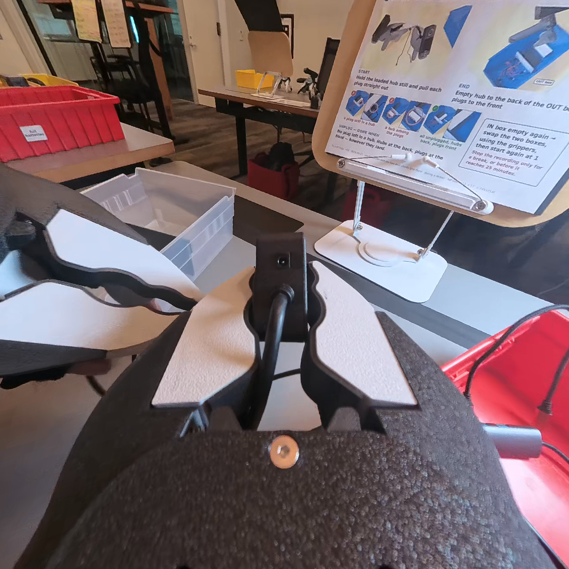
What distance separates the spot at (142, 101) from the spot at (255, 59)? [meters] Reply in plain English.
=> A straight line from the spot at (142, 101) to the spot at (255, 59) would be 1.999 m long.
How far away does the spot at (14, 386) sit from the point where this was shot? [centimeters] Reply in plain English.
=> The camera is separated from the spot at (14, 386) by 11.4 cm.
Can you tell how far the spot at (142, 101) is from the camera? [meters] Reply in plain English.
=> The distance between the lens and the spot at (142, 101) is 2.896 m.
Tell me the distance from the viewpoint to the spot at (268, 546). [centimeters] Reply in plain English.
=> The distance between the lens and the spot at (268, 546) is 3.8 cm.
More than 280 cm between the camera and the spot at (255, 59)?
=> No
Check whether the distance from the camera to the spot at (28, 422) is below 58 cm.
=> Yes
